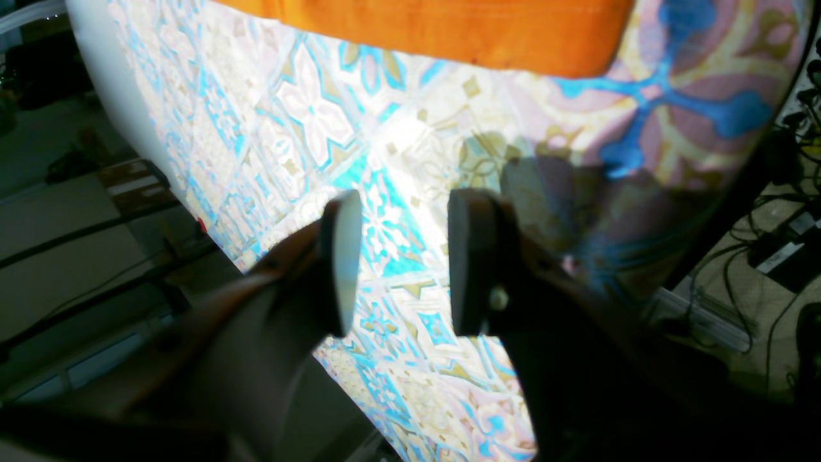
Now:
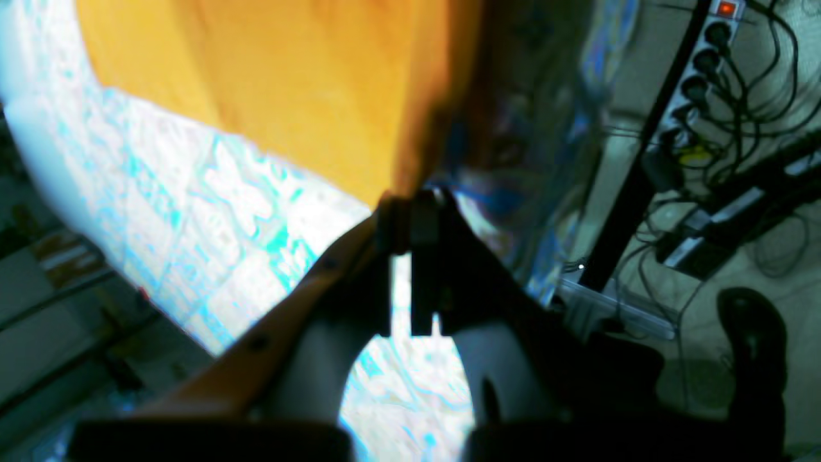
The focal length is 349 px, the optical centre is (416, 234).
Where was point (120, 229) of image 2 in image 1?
[186, 155]
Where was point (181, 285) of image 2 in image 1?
[238, 219]
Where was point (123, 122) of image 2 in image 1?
[196, 28]
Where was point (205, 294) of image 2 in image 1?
[260, 230]
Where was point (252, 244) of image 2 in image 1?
[320, 175]
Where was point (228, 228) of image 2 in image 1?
[295, 155]
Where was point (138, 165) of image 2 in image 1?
[208, 80]
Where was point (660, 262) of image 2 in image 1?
[753, 266]
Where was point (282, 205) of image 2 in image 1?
[367, 126]
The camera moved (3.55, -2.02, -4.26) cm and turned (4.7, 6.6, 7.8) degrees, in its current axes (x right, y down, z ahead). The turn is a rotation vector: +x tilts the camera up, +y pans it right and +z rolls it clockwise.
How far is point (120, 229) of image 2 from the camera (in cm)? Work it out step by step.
Same point in image 1: (186, 155)
Lens distortion: small
Corrected for the turn = (186, 155) rotated by (-4.7, -6.6, -7.8) degrees = (119, 216)
Disparity in y = 216 − 229 = -13 px
Pixels from centre = 216 − 234 = -18 px
Depth = (focal length × move down − pixels from centre × move ahead) / disparity = (349 × (-2.02) − (-18) × (-4.26)) / (-13) = (-704.98 − 76.68) / (-13) = -781.66 / (-13) = 60.1 cm
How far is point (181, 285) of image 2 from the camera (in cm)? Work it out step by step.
Same point in image 1: (238, 219)
Lens distortion: small
Corrected for the turn = (238, 219) rotated by (-4.7, -6.6, -7.8) degrees = (185, 276)
Disparity in y = 276 − 285 = -9 px, too small to triangulate
Depth ≈ 54.0 cm
